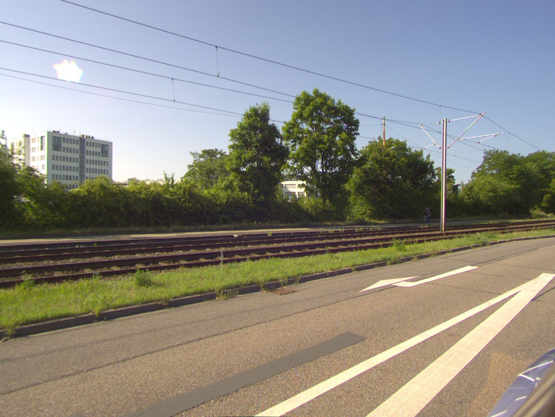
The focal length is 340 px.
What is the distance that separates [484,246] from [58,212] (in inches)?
802

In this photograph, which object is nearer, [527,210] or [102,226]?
[102,226]

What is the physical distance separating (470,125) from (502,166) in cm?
5003

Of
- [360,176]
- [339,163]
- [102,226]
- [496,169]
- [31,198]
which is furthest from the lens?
[496,169]

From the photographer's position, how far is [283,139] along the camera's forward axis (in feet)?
91.3

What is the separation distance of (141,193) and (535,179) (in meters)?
73.3

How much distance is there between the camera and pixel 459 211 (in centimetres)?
4933

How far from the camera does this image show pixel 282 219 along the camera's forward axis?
2853 centimetres

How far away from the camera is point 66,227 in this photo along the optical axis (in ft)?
59.3

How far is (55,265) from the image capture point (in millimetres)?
8317

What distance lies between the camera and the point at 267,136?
25.4 meters

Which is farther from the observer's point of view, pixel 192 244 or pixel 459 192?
pixel 459 192

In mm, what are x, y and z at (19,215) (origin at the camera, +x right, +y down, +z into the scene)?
(-13152, 362, 16701)

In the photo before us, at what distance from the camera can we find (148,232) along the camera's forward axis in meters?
19.9

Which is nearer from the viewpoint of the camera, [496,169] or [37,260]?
[37,260]

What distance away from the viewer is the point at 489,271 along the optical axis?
8.69 meters

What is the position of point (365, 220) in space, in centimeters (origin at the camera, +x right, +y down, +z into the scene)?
(822, 104, 3312)

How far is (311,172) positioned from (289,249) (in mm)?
18600

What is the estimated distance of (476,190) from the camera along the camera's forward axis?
55.9m

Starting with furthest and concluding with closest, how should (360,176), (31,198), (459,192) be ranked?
(459,192), (360,176), (31,198)

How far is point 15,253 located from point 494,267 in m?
14.1

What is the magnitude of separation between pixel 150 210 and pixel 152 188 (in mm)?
1381

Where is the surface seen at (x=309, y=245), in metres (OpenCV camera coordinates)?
(1.28, 1.43, 14.12)
